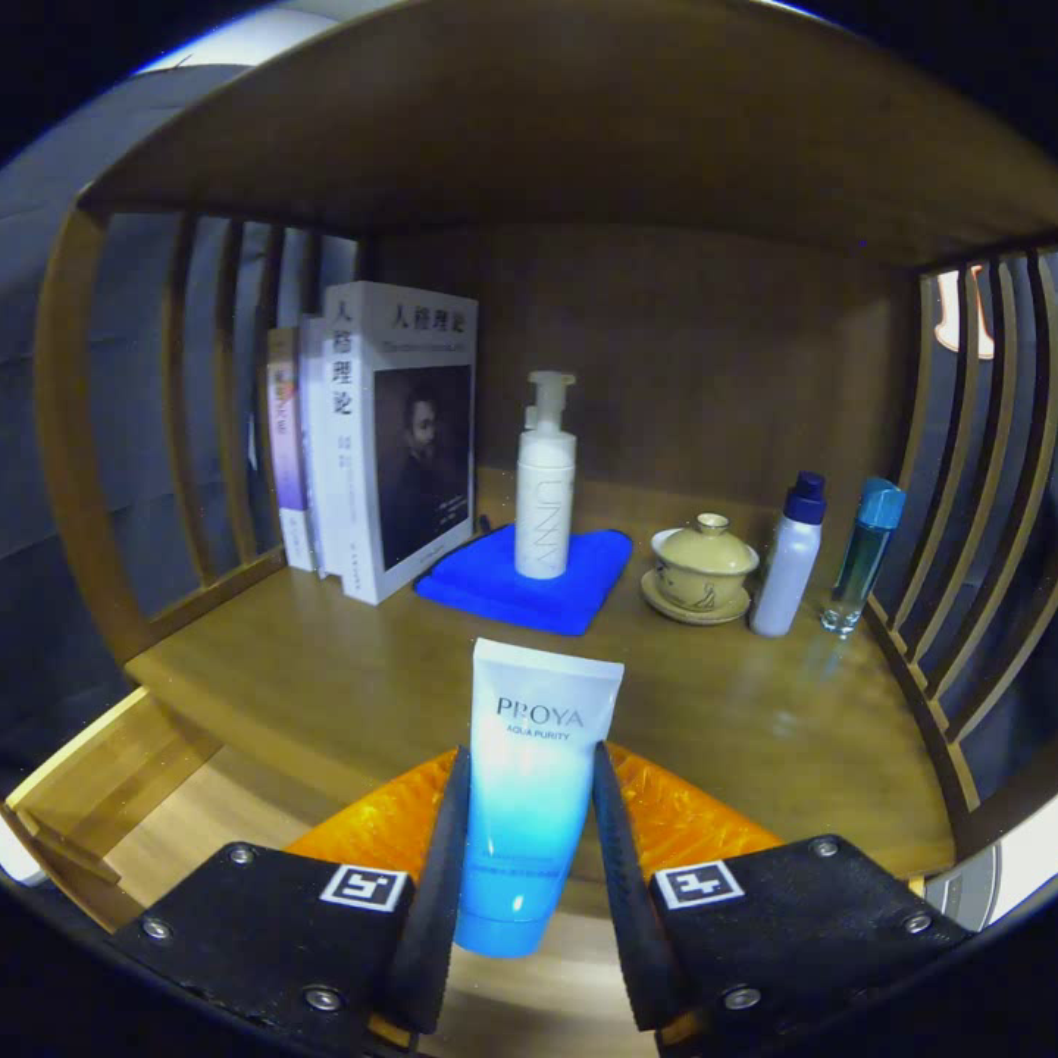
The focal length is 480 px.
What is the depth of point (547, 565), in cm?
38.4
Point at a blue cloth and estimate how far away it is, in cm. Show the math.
Location: (472, 582)
Endpoints: (429, 574), (613, 584)
Size in the image = √((613 − 429)² + (584 − 574)²) = 184 px
Real size ≈ 14.7 cm
Depth = focal length × real size / size in the image = 480 × 14.7 / 184 = 38.3 cm
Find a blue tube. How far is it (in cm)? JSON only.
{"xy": [523, 805], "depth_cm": 11.1}
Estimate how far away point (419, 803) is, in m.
0.10
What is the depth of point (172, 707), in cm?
22.7
